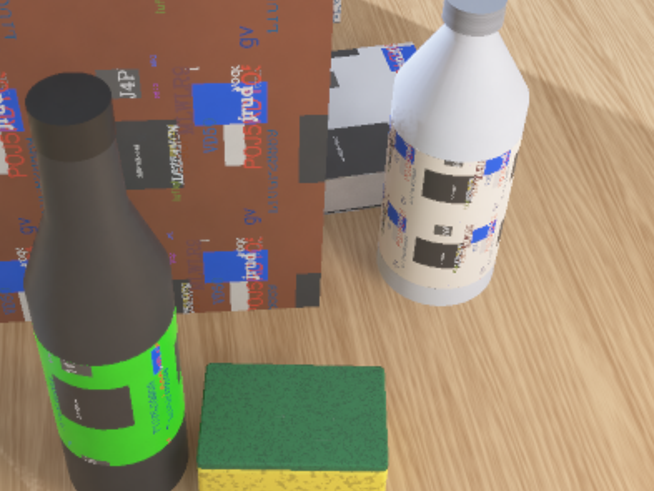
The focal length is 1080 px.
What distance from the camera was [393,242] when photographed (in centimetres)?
60.8

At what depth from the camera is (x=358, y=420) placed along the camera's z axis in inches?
20.64

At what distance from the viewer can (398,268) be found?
0.617 m

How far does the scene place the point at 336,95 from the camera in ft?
2.315

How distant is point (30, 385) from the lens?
57.8 cm

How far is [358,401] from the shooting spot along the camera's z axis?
0.531 meters

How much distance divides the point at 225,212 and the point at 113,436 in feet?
0.435

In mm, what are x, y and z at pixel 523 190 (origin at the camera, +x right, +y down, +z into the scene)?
(126, -35, 694)

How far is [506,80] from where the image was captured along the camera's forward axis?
1.741ft

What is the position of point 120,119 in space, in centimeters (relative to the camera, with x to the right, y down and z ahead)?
(-9.7, -5.9, 50.7)

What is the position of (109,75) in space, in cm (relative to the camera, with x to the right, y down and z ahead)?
(-9.9, -7.7, 48.8)

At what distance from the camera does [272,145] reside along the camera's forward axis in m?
0.528

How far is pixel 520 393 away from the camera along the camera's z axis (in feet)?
1.920
